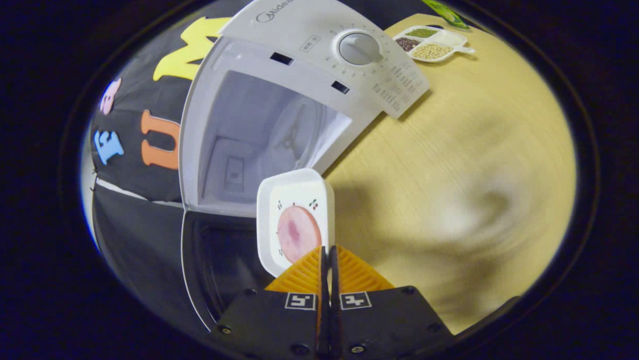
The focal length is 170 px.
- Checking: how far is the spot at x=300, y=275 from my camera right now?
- 9.7 cm.
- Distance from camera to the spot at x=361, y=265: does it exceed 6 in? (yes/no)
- No.
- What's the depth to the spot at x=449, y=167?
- 14.2 cm.
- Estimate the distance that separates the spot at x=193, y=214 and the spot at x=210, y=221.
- 4.3 cm.
